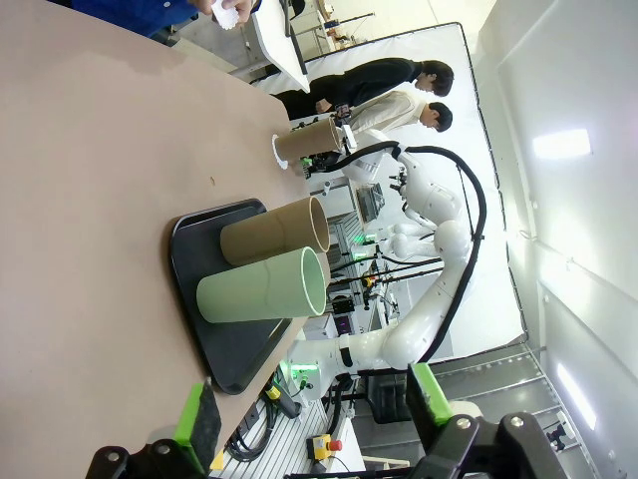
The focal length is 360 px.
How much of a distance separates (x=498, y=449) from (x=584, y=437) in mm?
4609

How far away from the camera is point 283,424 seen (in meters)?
0.919

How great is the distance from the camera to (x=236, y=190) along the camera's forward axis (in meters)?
0.677

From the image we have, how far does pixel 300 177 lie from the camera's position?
1.147 meters

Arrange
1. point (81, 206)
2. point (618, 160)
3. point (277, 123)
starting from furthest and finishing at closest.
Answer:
point (618, 160) > point (277, 123) > point (81, 206)

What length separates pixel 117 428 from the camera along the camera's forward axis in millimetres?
274

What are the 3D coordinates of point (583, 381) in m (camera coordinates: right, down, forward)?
(2.964, 1.467, 2.981)

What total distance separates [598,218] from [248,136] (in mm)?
3204

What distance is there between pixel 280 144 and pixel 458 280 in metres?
0.616

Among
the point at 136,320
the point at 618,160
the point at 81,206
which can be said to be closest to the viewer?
the point at 81,206

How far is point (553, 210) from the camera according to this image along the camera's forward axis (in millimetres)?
3294

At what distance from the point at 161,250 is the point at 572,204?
3.735 metres

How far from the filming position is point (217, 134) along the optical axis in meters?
0.638

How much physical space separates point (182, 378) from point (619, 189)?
322.2cm

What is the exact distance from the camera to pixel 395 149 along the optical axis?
3.647 feet

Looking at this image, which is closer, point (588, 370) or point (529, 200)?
point (588, 370)

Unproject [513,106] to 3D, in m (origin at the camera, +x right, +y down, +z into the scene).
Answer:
(2.377, -1.671, 3.607)

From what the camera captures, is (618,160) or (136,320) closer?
(136,320)

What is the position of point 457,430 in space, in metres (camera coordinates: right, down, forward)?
(0.038, 0.048, 0.081)

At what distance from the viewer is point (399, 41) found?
2.997 meters

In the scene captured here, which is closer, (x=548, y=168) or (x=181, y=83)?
(x=181, y=83)

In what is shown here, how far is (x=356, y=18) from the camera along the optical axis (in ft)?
12.329

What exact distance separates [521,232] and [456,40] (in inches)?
97.70
